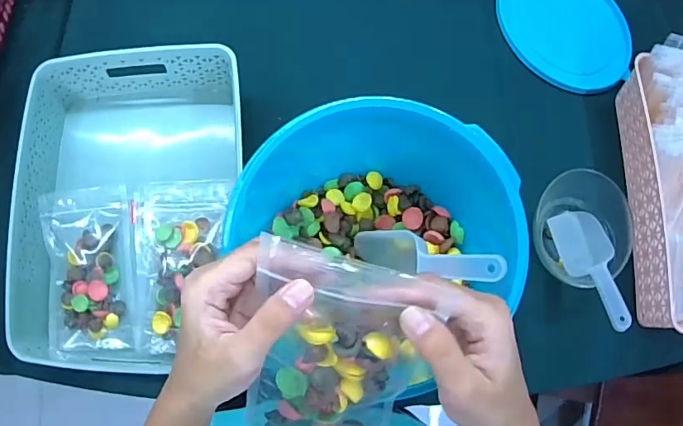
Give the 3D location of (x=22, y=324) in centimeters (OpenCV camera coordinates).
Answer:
(-29.8, 11.9, 41.0)

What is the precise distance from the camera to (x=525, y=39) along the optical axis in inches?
22.82

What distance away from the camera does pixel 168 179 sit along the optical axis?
1.629ft

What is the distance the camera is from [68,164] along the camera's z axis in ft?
1.680

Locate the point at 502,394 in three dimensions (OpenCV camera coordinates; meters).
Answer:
(0.084, 0.093, 0.239)

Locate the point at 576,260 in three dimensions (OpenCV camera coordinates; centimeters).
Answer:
(24.8, 5.6, 49.4)

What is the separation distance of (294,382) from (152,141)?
341mm

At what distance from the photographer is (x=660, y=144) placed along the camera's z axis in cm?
47.6

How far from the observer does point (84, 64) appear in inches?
18.84

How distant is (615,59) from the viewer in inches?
22.80

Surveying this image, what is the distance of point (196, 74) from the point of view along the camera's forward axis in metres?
0.513

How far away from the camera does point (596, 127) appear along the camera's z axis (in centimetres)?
56.8

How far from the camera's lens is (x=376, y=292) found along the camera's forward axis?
0.247 metres
